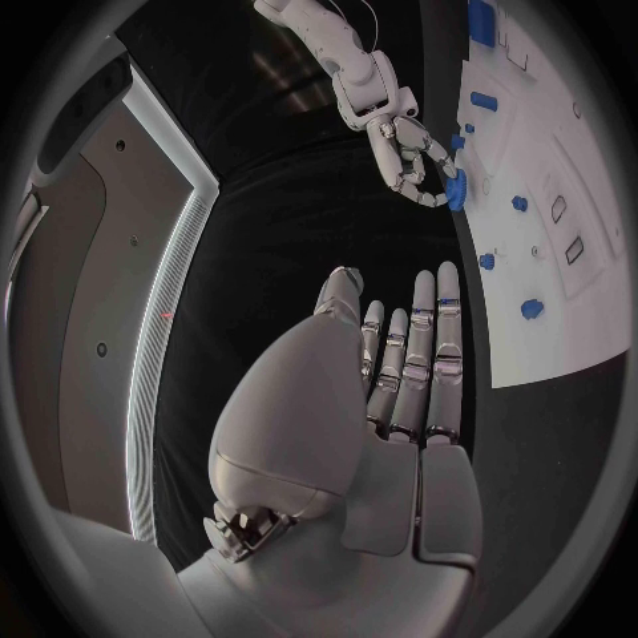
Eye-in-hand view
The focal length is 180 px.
### Pixel column 391, row 258 and pixel column 204, row 399: which is further from the camera?
pixel column 204, row 399

### Which is the more distant of pixel column 396, row 269 and pixel column 157, row 338?
pixel column 157, row 338

### How far is pixel column 290, row 281 located from pixel column 157, row 338? Give it in m. Digits only.
1.036

### what depth is pixel column 273, row 198 at
Give it in m. Digits only.
1.002

### Report the depth value at pixel column 290, row 281. Give it in m. Digits only.
0.765

### From where this photo was taken, how far away is pixel column 209, row 241? Give it in m. Digits only.
1.156

